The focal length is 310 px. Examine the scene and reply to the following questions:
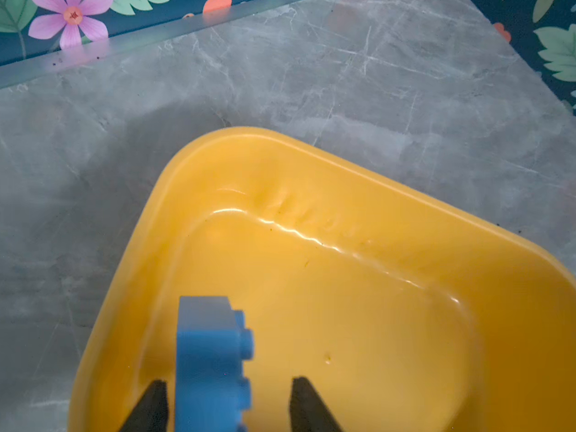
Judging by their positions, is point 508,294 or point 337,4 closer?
point 508,294

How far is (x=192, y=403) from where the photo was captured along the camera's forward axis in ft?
0.23

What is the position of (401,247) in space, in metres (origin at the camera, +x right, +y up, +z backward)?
(0.069, -0.019, -0.210)

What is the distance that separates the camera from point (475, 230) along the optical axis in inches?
7.43

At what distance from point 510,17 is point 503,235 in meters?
0.39

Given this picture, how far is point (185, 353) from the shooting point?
7.4 centimetres

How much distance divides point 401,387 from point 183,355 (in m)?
0.17

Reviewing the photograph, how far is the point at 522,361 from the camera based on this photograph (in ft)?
0.70

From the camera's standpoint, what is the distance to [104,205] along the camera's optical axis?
0.17 m

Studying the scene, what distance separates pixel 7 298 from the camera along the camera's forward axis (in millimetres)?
136

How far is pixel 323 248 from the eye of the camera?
0.703 feet

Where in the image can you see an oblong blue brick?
[207, 338]

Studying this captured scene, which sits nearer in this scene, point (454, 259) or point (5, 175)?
point (5, 175)

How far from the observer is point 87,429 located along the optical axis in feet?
0.29

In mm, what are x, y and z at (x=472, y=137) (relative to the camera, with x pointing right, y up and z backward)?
(168, 68, -325)

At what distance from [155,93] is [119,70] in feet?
0.10

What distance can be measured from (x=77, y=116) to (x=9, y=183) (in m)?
0.06

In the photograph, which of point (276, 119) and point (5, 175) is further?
point (276, 119)
